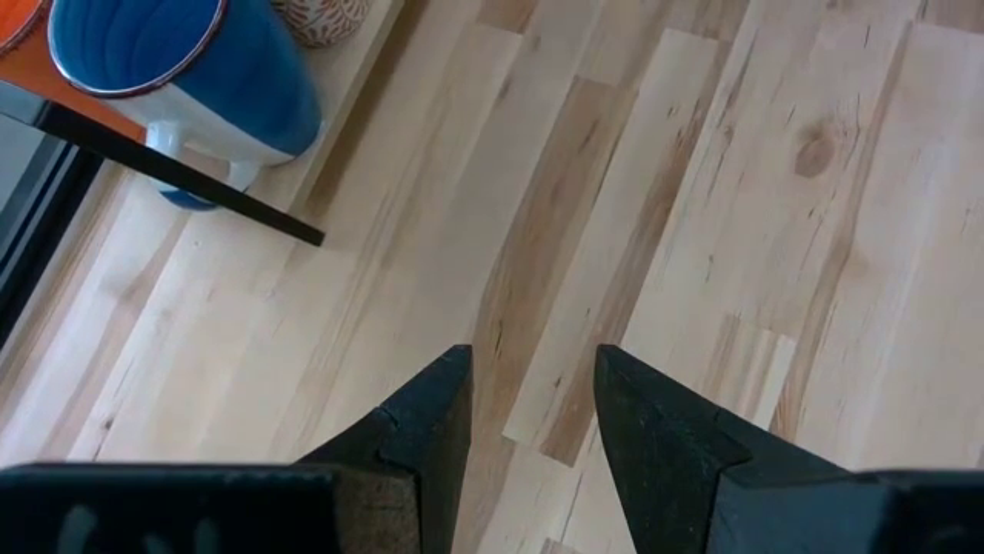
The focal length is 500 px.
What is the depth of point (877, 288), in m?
0.27
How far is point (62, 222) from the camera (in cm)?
37.5
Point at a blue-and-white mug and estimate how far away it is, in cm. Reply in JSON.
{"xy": [192, 62], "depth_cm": 19.7}
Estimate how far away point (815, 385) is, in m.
0.27
